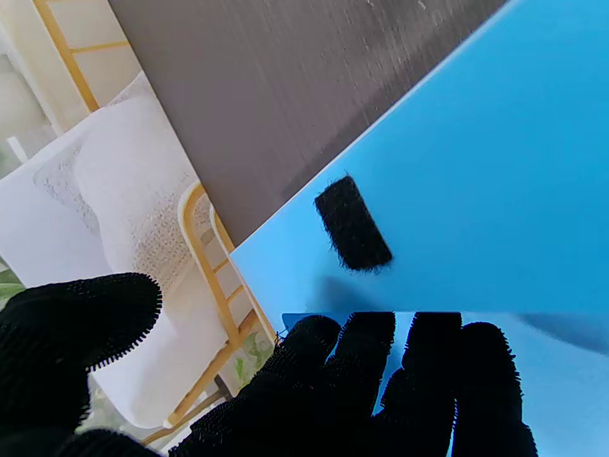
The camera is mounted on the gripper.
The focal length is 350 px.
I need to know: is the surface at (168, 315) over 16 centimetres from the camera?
yep
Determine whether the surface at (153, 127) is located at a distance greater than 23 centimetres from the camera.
yep
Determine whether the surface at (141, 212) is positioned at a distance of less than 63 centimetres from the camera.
yep
